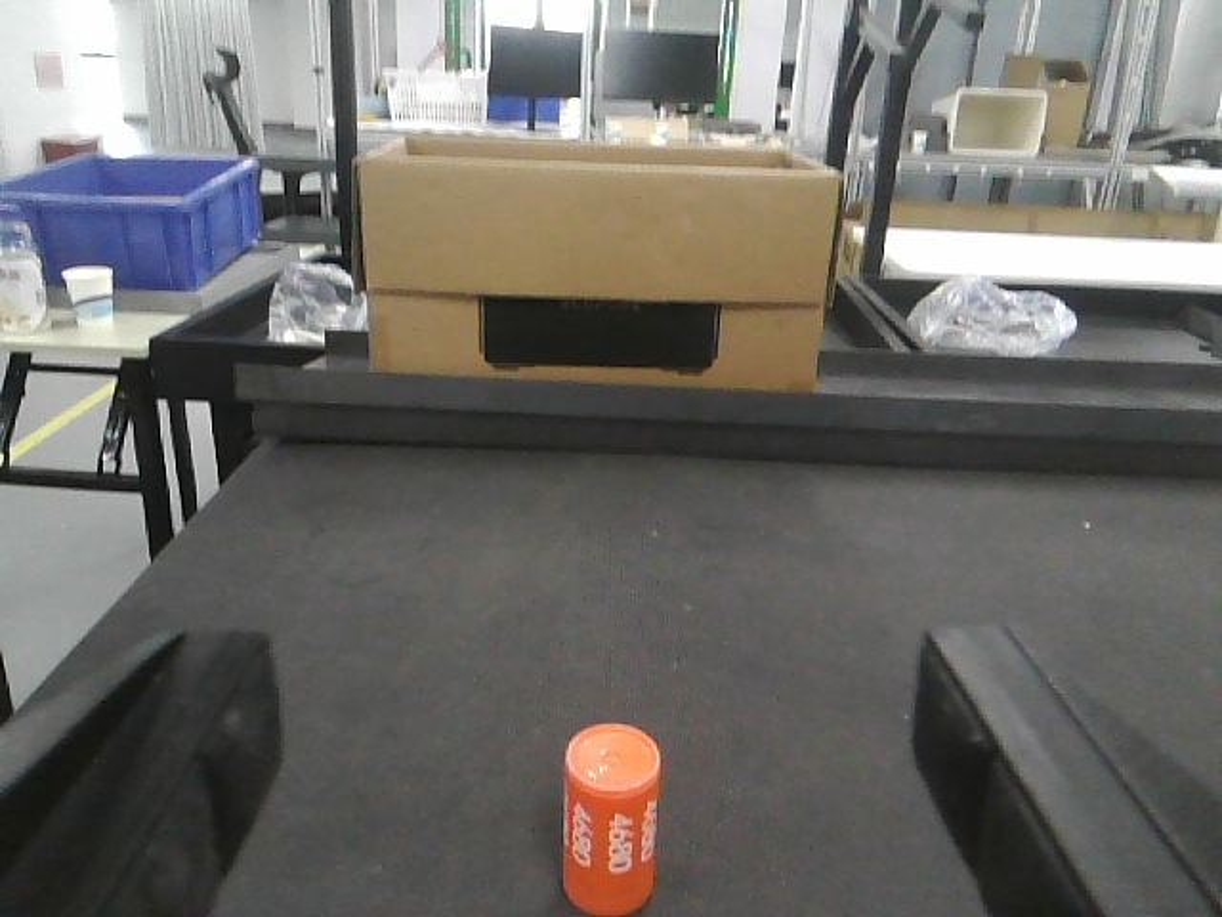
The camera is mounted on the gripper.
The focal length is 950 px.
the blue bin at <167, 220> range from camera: 1.476 m
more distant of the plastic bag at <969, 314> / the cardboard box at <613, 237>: the plastic bag
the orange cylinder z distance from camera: 0.450 m
